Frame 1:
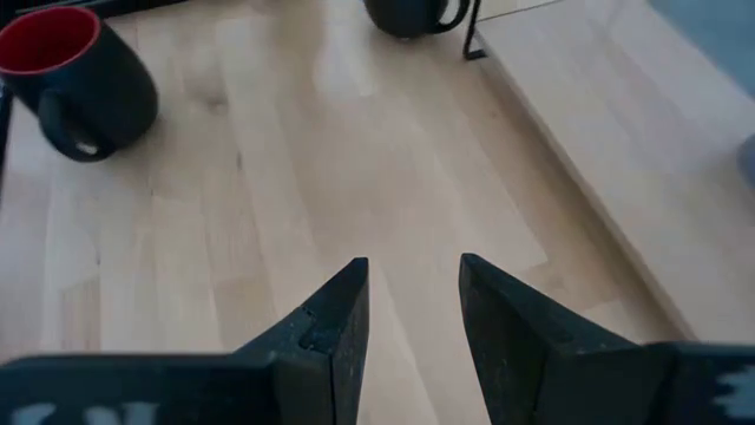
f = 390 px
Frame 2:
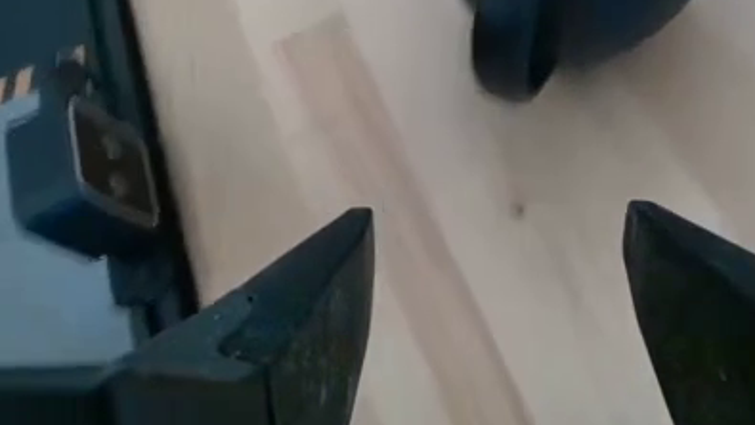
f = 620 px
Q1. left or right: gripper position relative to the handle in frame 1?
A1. right

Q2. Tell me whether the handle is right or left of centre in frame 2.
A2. right

